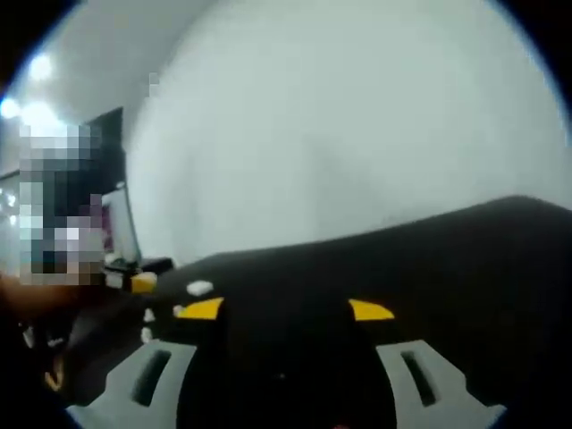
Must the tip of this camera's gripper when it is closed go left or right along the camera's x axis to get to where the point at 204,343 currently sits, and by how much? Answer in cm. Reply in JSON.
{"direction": "left", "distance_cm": 4.5}

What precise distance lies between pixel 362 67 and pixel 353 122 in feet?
0.602

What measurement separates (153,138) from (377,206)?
5.034ft

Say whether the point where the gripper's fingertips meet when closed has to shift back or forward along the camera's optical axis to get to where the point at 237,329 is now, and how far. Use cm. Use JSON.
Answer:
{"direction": "forward", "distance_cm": 4.3}

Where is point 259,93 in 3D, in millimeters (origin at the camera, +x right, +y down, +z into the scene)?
(-97, -437, 572)

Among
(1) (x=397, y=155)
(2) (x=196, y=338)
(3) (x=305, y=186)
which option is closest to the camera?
(2) (x=196, y=338)

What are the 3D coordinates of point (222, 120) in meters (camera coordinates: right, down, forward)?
(-0.270, -0.399, 0.688)

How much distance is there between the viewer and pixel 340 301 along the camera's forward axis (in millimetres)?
180

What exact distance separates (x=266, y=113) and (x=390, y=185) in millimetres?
451

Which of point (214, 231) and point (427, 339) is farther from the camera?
point (214, 231)

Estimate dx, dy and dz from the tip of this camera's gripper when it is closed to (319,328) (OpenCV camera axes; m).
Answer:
(0.017, 0.044, 0.016)

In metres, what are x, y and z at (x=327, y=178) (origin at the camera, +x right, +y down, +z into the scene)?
(0.114, -0.105, 0.517)

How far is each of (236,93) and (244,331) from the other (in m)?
0.778

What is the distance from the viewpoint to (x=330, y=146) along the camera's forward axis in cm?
49.2

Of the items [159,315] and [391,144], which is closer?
[159,315]

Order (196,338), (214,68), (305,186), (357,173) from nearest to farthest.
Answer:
1. (196,338)
2. (357,173)
3. (305,186)
4. (214,68)

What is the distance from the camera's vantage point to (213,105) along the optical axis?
2.306 feet

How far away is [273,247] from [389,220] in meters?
0.387

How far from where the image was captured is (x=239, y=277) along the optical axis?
1.264 feet

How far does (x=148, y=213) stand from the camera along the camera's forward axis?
134.4cm

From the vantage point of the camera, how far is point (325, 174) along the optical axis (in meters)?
0.517

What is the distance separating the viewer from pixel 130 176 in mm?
1621

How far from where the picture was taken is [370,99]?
15.77 inches

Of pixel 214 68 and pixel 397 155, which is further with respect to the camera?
pixel 214 68

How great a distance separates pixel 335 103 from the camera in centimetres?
45.3

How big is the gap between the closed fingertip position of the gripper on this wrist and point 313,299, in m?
0.088

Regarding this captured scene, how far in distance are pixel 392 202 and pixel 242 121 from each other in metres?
0.576
